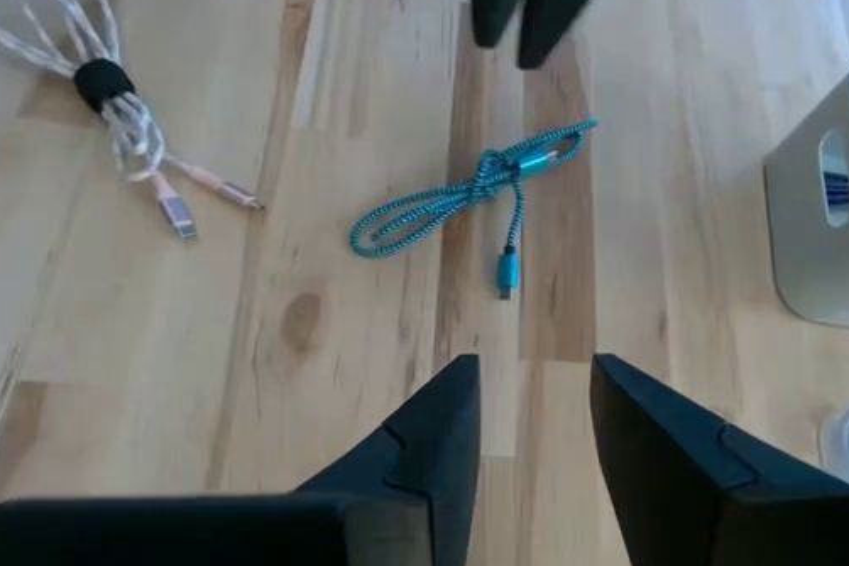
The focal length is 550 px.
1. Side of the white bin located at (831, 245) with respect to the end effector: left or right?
right
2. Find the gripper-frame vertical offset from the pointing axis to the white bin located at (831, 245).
Down: 0.030 metres.
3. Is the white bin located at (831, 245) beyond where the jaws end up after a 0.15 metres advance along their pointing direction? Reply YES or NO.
YES.
